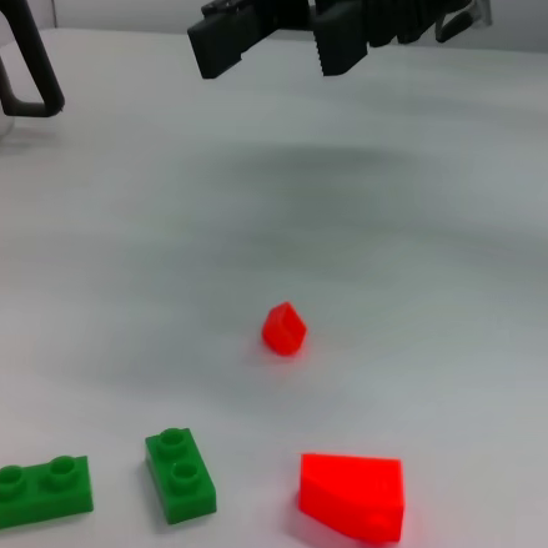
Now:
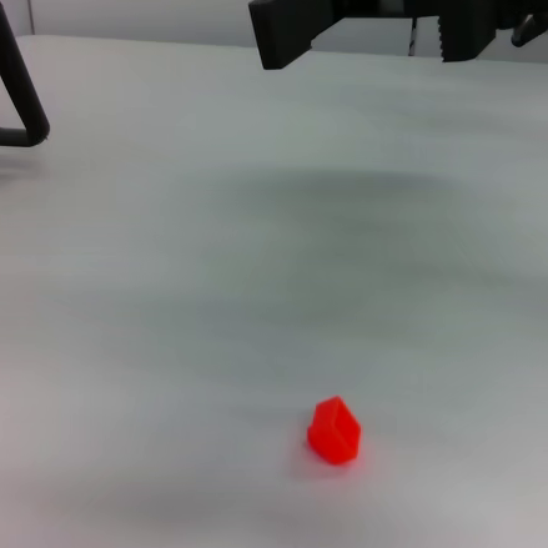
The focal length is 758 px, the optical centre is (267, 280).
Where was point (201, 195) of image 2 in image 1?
[195, 160]
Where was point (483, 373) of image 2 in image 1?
[417, 295]
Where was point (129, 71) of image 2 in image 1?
[140, 59]
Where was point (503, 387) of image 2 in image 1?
[431, 305]
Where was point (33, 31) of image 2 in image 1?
[55, 24]
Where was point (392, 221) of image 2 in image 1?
[360, 182]
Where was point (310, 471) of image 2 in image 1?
[262, 359]
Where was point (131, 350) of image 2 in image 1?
[125, 275]
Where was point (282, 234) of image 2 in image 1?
[263, 191]
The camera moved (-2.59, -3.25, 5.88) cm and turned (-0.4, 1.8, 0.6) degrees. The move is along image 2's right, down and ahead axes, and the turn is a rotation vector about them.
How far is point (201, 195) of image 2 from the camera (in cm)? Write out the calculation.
Same point in image 1: (195, 160)
Lens distortion: small
With the camera's turn undone = (195, 160) rotated by (0.4, -1.8, -0.6) degrees = (170, 155)
Disparity in y = 155 − 195 = -40 px
Pixels from centre = 155 − 280 = -125 px
Depth = (focal length × move down − pixels from centre × move ahead) ÷ disparity = (758 × (-3.25) − (-125) × 5.88) ÷ (-40) = (-2463.5 − (-735)) ÷ (-40) = -1728.5 ÷ (-40) = 43.2 cm
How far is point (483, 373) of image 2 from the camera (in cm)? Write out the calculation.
Same point in image 1: (417, 295)
Lens distortion: small
With the camera's turn undone = (417, 295) rotated by (0.4, -1.8, -0.6) degrees = (393, 288)
Disparity in x = 393 − 483 = -90 px
Pixels from centre = 393 − 267 = 126 px
Depth = (focal length × move right − pixels from centre × move ahead) ÷ disparity = (758 × (-2.59) − 126 × 5.88) ÷ (-90) = (-1963.22 − 740.88) ÷ (-90) = -2704.1 ÷ (-90) = 30.0 cm
